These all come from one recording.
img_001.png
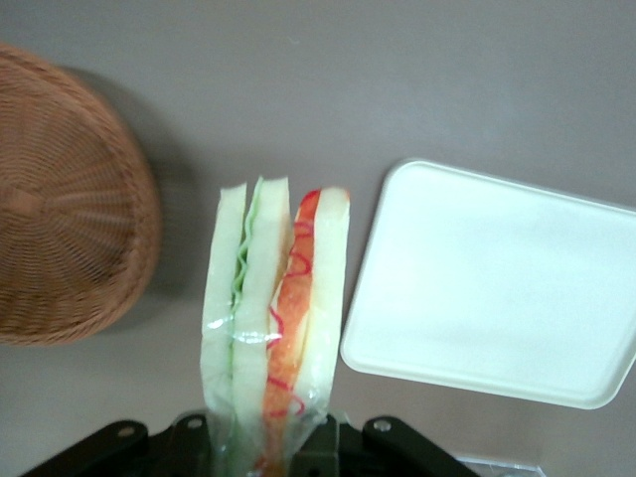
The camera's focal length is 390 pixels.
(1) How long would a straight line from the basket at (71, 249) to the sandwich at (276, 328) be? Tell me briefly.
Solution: About 41.1 cm apart.
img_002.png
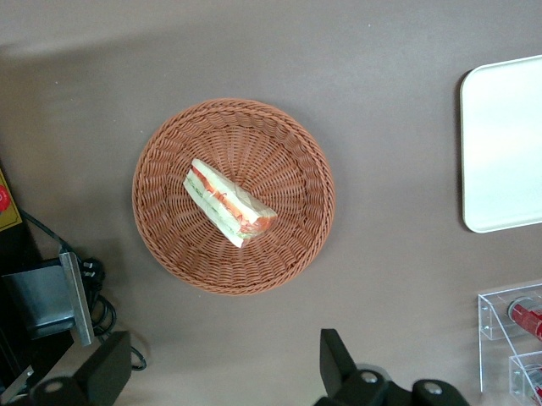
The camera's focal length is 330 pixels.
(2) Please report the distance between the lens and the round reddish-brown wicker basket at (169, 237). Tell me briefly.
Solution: 51.7 cm.
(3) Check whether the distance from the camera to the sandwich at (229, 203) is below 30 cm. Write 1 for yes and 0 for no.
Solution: 0
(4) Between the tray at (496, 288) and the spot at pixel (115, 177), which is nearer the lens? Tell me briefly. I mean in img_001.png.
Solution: Pretty sure it's the spot at pixel (115, 177).
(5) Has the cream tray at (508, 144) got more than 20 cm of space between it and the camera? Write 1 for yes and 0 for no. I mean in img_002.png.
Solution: 1
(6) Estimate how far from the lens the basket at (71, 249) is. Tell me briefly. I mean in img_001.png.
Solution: That's 42.2 cm.
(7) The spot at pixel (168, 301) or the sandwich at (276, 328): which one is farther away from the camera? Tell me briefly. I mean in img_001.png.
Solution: My answer is the spot at pixel (168, 301).
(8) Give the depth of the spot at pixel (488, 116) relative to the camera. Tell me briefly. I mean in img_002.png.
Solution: It's roughly 50.6 cm from the lens.
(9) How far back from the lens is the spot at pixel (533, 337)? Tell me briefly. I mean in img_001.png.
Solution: Around 48.5 cm.
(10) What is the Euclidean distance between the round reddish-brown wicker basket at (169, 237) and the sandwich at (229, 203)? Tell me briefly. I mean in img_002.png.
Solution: Somewhere around 15.0 cm.
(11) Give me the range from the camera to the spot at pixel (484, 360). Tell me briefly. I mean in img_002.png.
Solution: Somewhere near 62.1 cm.
